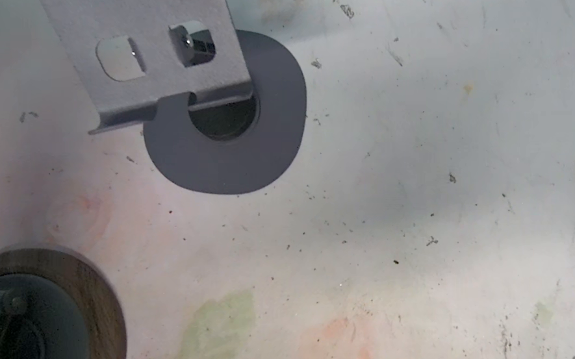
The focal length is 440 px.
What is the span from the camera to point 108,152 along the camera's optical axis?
0.847 feet

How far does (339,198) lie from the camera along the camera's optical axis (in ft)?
0.739

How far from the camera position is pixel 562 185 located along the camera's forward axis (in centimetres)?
20.0

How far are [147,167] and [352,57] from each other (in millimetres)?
119

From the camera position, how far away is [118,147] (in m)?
0.258

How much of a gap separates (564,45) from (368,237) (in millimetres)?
143

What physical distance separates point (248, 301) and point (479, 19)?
18.4 centimetres

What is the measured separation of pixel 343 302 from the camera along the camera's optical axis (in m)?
0.214

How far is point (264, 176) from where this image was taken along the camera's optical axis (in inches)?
9.31

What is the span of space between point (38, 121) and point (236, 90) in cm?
13.8

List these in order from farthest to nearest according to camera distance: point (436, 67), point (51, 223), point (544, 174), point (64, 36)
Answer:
point (51, 223) → point (436, 67) → point (544, 174) → point (64, 36)

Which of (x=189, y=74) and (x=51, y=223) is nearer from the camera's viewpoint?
(x=189, y=74)

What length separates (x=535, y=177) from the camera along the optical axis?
204 mm

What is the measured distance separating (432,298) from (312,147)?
0.095 meters

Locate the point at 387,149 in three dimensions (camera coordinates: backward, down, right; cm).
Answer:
(-22.5, -1.4, 5.3)

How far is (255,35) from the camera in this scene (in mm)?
254

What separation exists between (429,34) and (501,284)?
12.9 centimetres

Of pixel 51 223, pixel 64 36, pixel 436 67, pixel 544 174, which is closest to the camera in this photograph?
pixel 64 36

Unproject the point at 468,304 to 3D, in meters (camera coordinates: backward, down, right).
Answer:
(-0.199, 0.058, 0.089)

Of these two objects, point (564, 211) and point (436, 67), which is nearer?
point (564, 211)

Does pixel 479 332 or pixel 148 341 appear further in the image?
pixel 148 341

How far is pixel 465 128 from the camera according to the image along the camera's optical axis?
0.218 m

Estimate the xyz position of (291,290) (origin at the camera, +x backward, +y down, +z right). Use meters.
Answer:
(-0.221, 0.053, 0.004)
